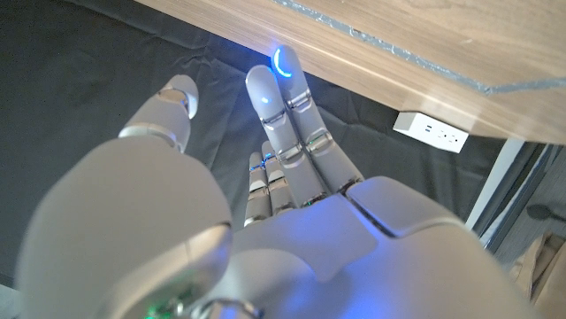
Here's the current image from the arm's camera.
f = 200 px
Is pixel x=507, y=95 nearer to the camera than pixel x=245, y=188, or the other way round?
Pixel x=507, y=95
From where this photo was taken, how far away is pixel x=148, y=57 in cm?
47.6 cm
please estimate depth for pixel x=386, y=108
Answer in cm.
51.4 cm
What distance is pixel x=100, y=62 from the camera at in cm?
47.6 cm
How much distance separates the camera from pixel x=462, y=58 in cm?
20.9 cm
